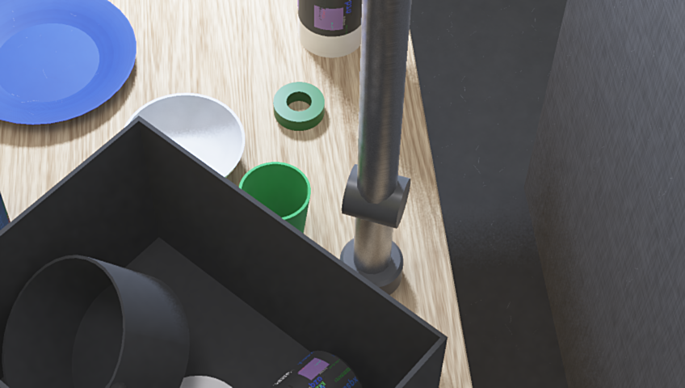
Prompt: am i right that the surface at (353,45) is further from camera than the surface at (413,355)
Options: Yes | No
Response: Yes

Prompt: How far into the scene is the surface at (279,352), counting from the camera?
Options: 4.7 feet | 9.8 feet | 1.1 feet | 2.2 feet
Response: 4.7 feet

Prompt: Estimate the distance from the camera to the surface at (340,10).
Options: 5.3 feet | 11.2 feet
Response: 5.3 feet

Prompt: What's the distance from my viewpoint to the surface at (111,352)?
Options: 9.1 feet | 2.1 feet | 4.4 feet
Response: 4.4 feet

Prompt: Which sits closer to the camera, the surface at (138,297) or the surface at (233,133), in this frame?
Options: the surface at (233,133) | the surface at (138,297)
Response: the surface at (138,297)

